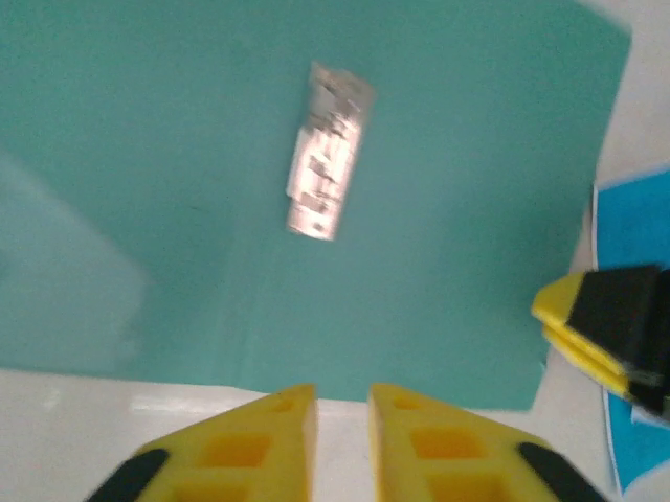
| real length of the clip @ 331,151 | 10.3 centimeters. |
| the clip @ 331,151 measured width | 3.9 centimeters. |
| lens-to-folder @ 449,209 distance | 28.6 centimeters. |
